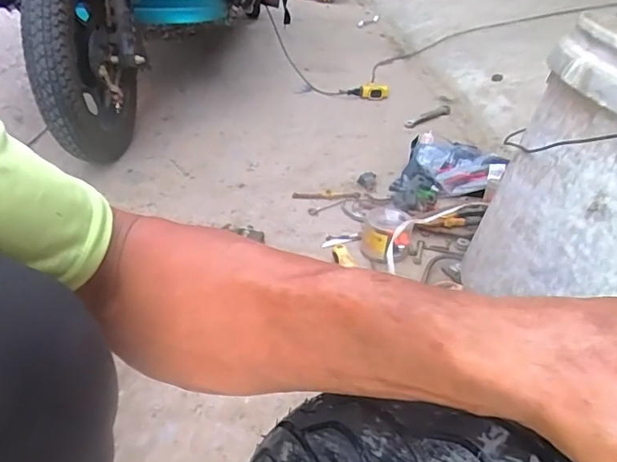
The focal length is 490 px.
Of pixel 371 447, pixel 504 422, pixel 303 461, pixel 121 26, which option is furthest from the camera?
pixel 121 26

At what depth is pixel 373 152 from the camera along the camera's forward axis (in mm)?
1282

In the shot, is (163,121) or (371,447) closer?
(371,447)

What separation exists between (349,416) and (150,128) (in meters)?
1.33

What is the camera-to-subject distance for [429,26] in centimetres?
222.2

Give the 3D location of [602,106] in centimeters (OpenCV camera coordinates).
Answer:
(28.0, -11.9, 47.0)

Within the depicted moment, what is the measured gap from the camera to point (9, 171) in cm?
21.9

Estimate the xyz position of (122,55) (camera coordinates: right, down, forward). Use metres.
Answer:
(-0.425, -0.402, 1.106)

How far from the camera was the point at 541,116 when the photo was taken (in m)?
0.58

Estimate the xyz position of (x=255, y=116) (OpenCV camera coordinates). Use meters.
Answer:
(-0.157, -0.334, 1.427)

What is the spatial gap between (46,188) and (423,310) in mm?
187

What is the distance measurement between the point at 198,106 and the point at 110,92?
0.44m

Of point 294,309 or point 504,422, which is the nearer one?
point 504,422

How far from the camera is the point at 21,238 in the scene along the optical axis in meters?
0.22

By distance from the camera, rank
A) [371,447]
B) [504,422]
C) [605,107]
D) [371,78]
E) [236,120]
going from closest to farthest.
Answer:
1. [504,422]
2. [371,447]
3. [605,107]
4. [236,120]
5. [371,78]

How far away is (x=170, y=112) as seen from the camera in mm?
1476

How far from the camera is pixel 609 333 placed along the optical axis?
16.5cm

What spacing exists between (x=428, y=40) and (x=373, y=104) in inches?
29.13

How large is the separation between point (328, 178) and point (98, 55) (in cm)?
59.5

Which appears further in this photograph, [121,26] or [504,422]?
[121,26]

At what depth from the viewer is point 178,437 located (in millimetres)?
572

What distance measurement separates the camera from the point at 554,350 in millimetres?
168

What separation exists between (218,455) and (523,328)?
474 millimetres
